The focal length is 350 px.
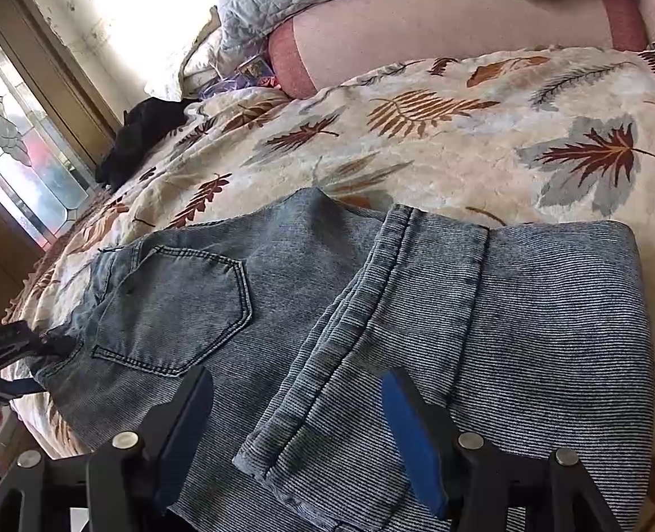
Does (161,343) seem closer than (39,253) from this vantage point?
Yes

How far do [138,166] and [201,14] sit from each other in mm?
463

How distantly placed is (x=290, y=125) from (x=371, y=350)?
0.45 metres

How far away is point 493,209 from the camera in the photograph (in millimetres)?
231

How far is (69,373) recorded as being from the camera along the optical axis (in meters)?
0.21

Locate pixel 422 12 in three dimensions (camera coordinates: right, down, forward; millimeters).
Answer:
(182, -456, 489)

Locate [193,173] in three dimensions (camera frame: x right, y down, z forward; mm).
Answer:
(-210, -150, 512)

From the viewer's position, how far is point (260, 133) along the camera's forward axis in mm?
556

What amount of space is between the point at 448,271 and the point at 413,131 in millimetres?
230

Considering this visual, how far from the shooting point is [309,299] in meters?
0.21

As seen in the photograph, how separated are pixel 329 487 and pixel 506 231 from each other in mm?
161

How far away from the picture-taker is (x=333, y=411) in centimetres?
14.2

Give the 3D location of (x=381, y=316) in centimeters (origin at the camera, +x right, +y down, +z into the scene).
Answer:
(2.8, 2.6, 17.8)

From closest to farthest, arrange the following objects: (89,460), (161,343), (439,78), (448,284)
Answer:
(89,460), (448,284), (161,343), (439,78)

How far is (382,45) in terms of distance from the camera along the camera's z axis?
1.821ft

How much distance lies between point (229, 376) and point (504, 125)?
33.0 centimetres

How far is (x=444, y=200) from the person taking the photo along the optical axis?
261mm

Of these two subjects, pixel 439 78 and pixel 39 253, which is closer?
pixel 439 78

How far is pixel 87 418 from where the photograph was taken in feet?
0.59

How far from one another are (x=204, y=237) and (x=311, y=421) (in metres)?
0.21

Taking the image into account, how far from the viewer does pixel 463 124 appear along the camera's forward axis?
0.32 meters

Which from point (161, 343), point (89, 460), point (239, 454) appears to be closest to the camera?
point (89, 460)

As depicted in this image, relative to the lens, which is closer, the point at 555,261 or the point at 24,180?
the point at 555,261
